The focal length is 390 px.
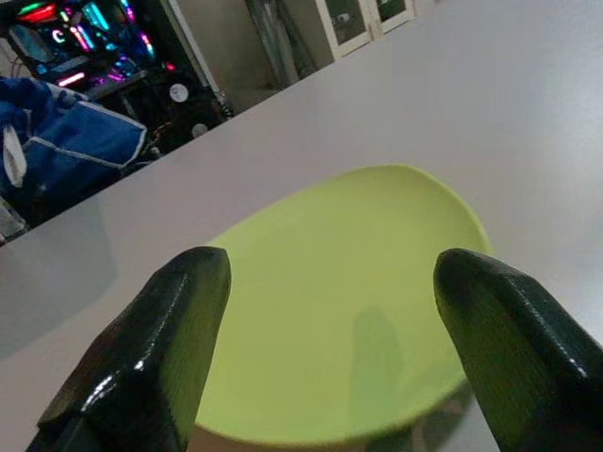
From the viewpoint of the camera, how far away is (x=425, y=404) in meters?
0.136

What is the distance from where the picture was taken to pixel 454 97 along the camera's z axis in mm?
386

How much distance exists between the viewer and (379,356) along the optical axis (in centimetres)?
16.5

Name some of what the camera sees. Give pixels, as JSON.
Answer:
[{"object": "green plate", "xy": [349, 300]}]

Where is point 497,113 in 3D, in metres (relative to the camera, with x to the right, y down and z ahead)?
(0.161, -0.093, 0.323)

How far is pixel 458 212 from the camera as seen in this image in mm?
222

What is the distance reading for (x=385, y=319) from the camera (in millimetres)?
182

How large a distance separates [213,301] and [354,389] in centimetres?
9.1

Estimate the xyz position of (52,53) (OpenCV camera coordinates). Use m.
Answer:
(-0.677, -0.458, 1.022)

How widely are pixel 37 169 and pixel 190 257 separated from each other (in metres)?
0.786

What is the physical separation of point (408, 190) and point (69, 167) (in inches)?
28.08

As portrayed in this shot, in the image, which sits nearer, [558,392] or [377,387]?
[558,392]

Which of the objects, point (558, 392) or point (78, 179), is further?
point (78, 179)

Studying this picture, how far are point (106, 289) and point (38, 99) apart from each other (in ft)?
1.968

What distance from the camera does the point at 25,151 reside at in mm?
700

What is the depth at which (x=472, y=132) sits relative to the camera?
31.2 centimetres

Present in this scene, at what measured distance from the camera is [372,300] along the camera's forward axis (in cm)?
19.7

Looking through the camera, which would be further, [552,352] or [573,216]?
[573,216]
